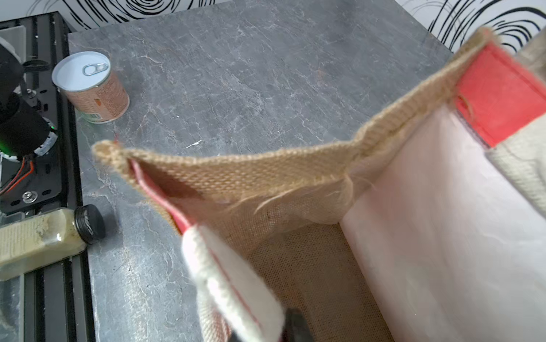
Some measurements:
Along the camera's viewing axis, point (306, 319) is 26.7 centimetres out.
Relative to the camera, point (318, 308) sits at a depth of 27.3 centimetres.
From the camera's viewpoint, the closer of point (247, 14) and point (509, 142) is point (509, 142).
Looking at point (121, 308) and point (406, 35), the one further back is point (406, 35).
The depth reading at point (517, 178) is 11.4 centimetres.
